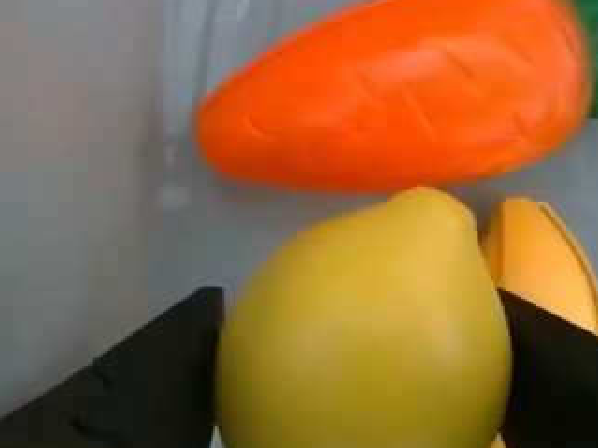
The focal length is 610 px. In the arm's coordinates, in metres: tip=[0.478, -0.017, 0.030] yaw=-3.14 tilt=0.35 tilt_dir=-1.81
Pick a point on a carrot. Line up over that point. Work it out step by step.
Carrot: pixel (443, 81)
Going straight down, the gripper lands at: (357, 320)
Offset right in the image ≈ 0.013 m
Offset up in the image ≈ 0.041 m
Image right, in the arm's axes = (cos(yaw), sin(yaw)) = (cos(-3.14), sin(-3.14)) = (-1.000, -0.002)
Image up, in the arm's axes = (-sin(yaw), cos(yaw)) = (0.002, -1.000)
Move = offset right · image right + offset up · image up = 0.013 · (-1.000, -0.002) + 0.041 · (0.002, -1.000) = (-0.013, -0.041) m
Goal = tip + move = (0.478, -0.017) + (-0.013, -0.041) = (0.465, -0.058) m
Length of the move = √((-0.013)² + (-0.041)²) = 0.043 m
Lined up already (within 0.02 m)? 0.043 ≥ 0.02, so no
